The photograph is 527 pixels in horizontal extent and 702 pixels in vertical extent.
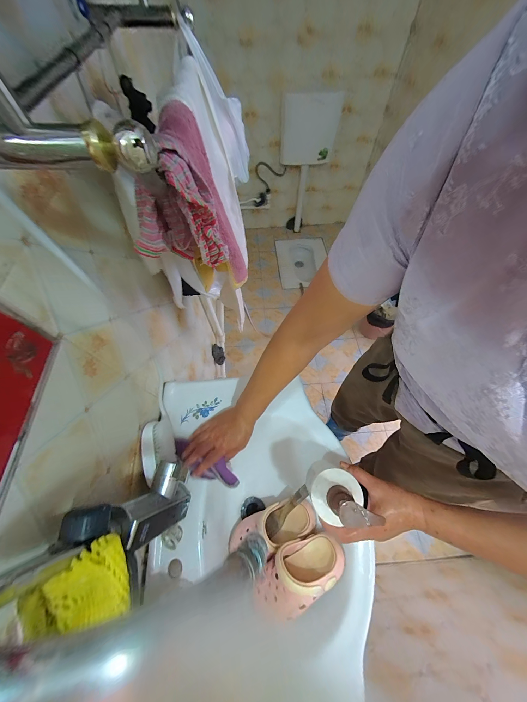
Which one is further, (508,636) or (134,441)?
(508,636)

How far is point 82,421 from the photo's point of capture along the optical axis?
1.010 ft

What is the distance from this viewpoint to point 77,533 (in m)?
0.230

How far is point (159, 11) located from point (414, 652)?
1372 mm

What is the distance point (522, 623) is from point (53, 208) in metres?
1.303

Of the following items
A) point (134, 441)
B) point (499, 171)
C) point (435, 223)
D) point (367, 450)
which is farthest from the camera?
point (367, 450)

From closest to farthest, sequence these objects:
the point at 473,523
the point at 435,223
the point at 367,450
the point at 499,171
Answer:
1. the point at 499,171
2. the point at 435,223
3. the point at 473,523
4. the point at 367,450

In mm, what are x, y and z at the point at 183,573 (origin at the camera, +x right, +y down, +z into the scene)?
(-144, 398, 410)

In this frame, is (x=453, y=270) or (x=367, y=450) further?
(x=367, y=450)

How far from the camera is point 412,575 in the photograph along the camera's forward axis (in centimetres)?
82.0

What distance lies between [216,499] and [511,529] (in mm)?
505

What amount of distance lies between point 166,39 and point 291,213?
1.720 meters

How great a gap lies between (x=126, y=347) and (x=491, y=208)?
1.606 ft

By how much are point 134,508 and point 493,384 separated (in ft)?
1.408

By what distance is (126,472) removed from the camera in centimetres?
39.1

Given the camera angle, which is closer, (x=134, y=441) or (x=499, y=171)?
(x=499, y=171)

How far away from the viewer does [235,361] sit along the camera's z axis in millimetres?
1418

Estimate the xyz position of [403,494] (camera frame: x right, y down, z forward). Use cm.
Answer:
(20.4, 21.0, 33.5)

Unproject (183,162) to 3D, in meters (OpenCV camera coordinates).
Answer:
(-0.078, -0.183, 0.223)

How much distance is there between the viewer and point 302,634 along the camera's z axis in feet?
1.248

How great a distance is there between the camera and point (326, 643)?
0.369 meters

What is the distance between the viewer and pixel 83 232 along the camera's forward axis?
0.337 meters

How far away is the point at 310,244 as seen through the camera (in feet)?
6.480
